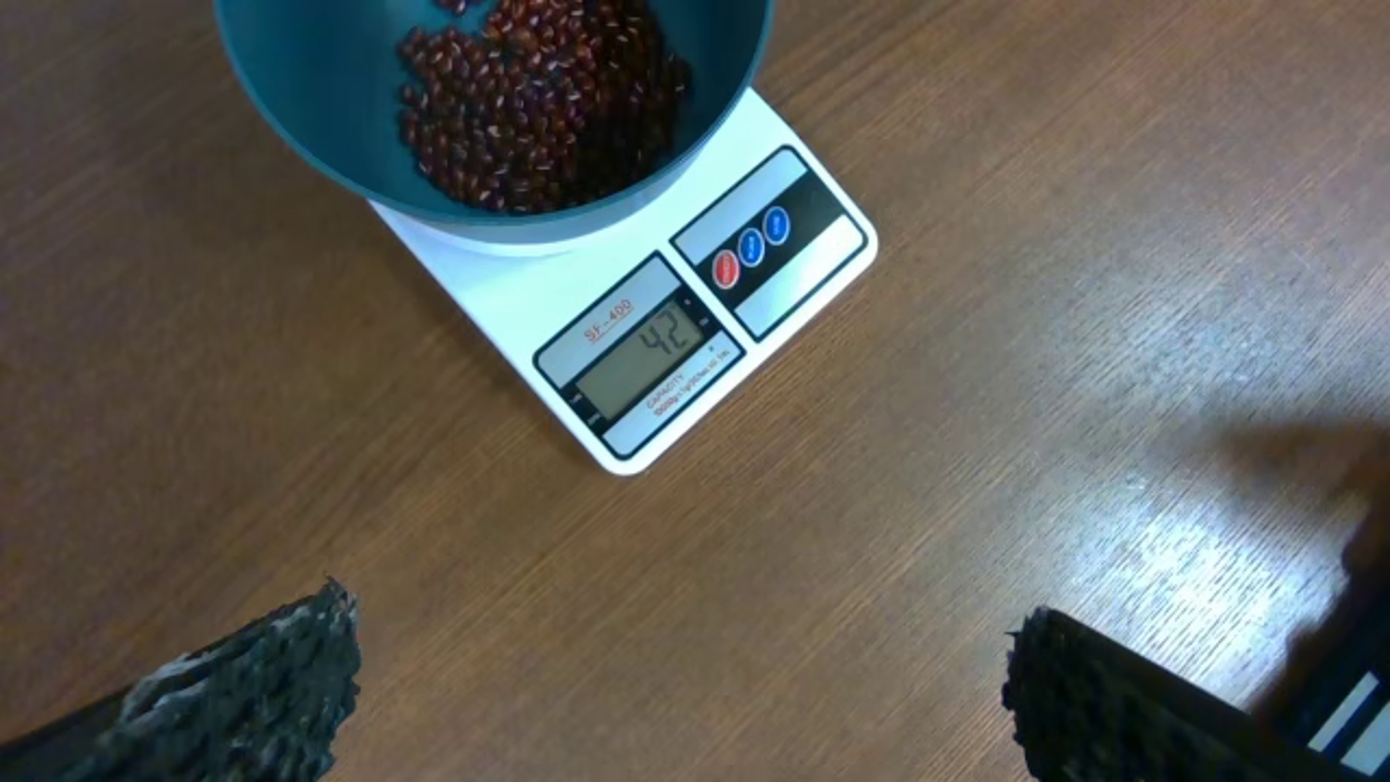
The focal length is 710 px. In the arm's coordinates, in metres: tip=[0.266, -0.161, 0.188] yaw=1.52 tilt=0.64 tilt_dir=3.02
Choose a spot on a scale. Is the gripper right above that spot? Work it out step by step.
Scale: at (635, 322)
Where the gripper would land: (670, 561)
Gap right in the image ~ -0.016 m
Gap up in the image ~ 0.094 m
Image right, in the arm's axes = (cos(yaw), sin(yaw)) = (cos(1.52), sin(1.52)) = (0.051, 0.999)
Image up, in the arm's axes = (-sin(yaw), cos(yaw)) = (-0.999, 0.051)
Move = gap right * image right + gap up * image up = -0.016 * (0.051, 0.999) + 0.094 * (-0.999, 0.051) = (-0.095, -0.011) m
Goal = tip + move = (0.266, -0.161) + (-0.095, -0.011) = (0.171, -0.172) m
Distance to move = sqrt((-0.095)**2 + (-0.011)**2) = 0.096 m
Lined up (within 0.02 m)? 0.096 >= 0.02, so no
